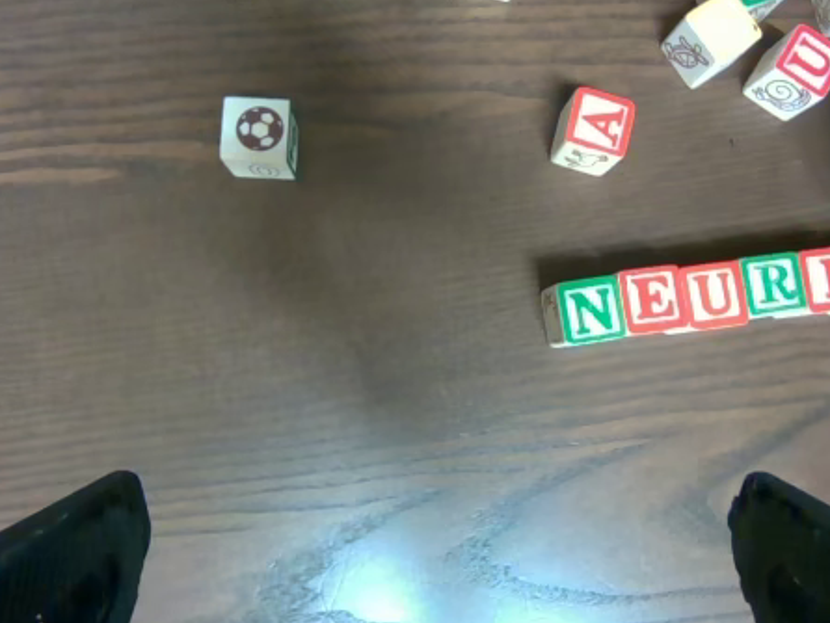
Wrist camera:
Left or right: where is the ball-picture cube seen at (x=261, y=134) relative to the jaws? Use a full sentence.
The ball-picture cube seen at (x=261, y=134) is positioned to the gripper's left.
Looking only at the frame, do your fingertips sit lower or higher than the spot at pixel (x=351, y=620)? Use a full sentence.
The fingertips are higher in the frame.
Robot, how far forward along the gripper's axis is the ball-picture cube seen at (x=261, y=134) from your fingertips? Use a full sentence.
Projected onto the approach axis, the distance from the fingertips to the ball-picture cube seen at (x=261, y=134) comes to 21 centimeters.
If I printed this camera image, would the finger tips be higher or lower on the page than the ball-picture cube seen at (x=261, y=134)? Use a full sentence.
The finger tips are lower in the camera image.
